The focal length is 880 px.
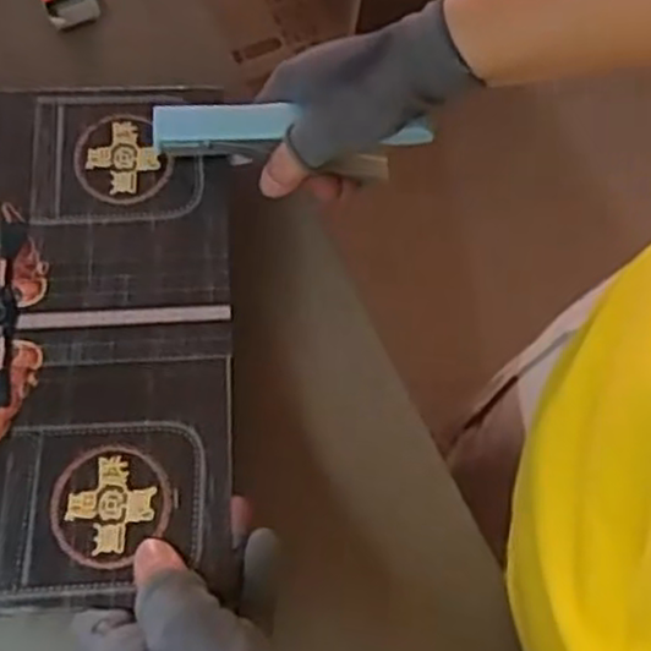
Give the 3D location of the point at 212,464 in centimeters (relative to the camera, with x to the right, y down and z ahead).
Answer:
(-5.5, 6.7, 43.5)

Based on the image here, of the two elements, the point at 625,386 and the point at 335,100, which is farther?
the point at 335,100

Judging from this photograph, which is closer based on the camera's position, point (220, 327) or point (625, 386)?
point (625, 386)

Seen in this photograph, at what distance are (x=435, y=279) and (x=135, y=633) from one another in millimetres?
1231

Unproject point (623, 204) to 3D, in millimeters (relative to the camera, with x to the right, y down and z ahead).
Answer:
(502, -206, 1482)

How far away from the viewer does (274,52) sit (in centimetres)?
139.0

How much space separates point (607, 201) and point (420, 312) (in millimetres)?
370

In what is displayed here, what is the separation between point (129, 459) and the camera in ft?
1.426

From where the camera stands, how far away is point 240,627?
368 mm

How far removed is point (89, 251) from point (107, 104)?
92 millimetres

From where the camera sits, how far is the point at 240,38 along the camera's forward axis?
138.7 centimetres

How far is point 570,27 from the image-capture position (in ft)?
1.335

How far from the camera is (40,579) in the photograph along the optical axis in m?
0.408

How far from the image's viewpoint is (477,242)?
5.000ft

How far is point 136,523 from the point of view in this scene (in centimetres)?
42.2

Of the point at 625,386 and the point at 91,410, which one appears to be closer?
the point at 625,386

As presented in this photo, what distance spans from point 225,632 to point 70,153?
0.273 metres

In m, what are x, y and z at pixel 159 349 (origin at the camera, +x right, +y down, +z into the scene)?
(-0.086, 0.012, 0.457)

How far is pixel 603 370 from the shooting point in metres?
0.327

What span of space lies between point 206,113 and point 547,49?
7.10 inches

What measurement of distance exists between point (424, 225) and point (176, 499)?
3.717 feet
